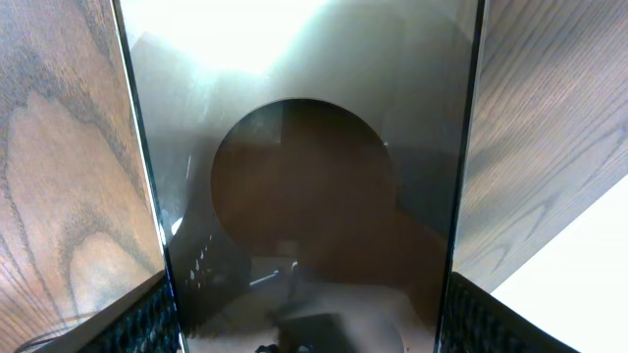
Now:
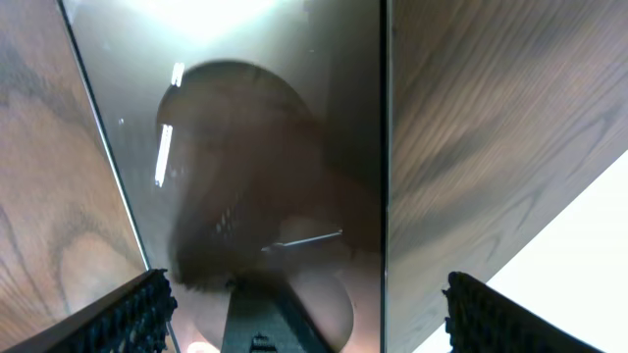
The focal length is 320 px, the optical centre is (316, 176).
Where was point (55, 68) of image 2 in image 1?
[74, 69]
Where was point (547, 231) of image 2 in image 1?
[557, 241]
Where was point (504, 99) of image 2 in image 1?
[521, 107]
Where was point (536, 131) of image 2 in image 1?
[551, 140]
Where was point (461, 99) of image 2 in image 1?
[478, 106]
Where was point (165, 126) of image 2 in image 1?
moved
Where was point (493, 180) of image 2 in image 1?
[505, 189]
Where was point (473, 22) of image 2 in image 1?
[494, 29]
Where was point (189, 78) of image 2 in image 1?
moved
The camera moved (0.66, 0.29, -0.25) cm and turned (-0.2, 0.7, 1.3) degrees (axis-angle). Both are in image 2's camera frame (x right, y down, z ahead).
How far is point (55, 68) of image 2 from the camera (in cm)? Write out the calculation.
Same point in image 1: (74, 69)
Lens distortion: small
With the camera's turn undone = (74, 69) rotated by (0.2, -0.7, -1.3) degrees = (65, 72)
Parallax in x = 65 - 55 = 10 px
Pixels from centre = 65 - 316 = -251 px
Depth = (focal length × move right - pixels from centre × move ahead) / parallax = (320 × 0.66 - (-251) × (-0.25)) / 10 = (211.2 - 62.75) / 10 = 148.45 / 10 = 14.8 cm
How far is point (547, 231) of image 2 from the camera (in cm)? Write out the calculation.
Same point in image 1: (557, 241)
Lens distortion: small
With the camera's turn undone = (557, 241) rotated by (0.2, -0.7, -1.3) degrees = (552, 234)
Parallax in x = 552 - 547 = 5 px, too small to triangulate
Depth by eye ≈ 48.3 cm
